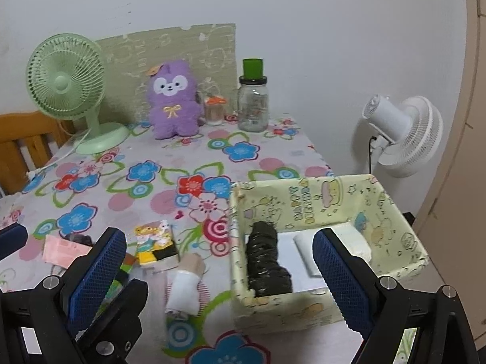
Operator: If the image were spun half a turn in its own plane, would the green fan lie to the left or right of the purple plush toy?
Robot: right
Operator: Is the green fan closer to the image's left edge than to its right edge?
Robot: yes
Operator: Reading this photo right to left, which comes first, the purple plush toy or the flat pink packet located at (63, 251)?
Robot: the purple plush toy
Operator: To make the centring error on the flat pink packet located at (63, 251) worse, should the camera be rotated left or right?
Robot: right
